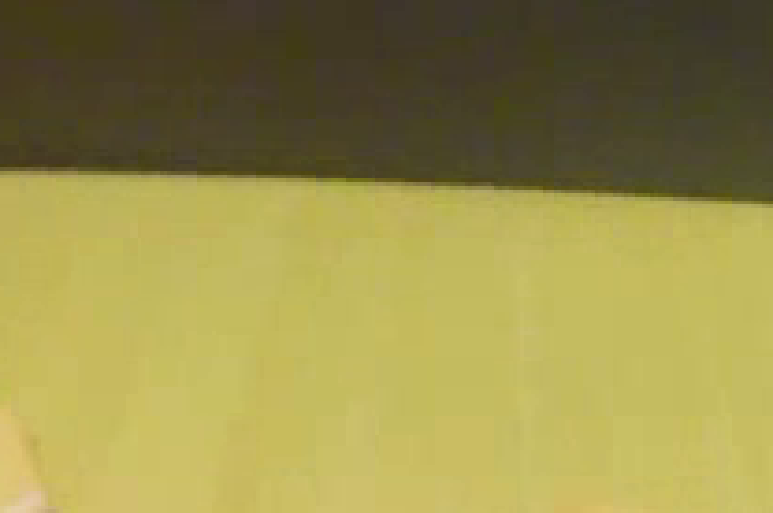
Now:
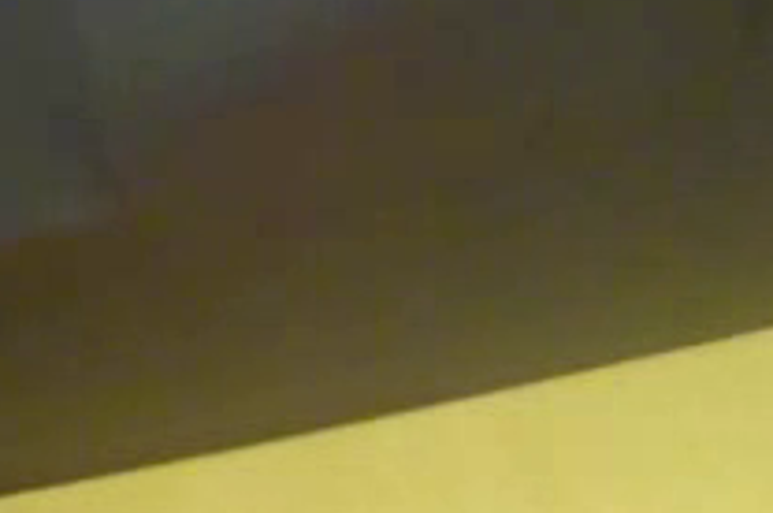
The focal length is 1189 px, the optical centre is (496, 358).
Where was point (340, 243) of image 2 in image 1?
out of view
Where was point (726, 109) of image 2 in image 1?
out of view
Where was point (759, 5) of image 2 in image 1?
out of view
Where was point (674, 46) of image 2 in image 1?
out of view
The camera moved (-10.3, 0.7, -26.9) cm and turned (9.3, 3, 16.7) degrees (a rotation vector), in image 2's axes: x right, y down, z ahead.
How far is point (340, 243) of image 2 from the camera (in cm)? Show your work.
Match in image 1: out of view, so can't triangulate
Depth by eye ≈ 62.3 cm
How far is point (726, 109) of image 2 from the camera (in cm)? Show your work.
Match in image 1: out of view, so can't triangulate
Depth by eye ≈ 62.8 cm
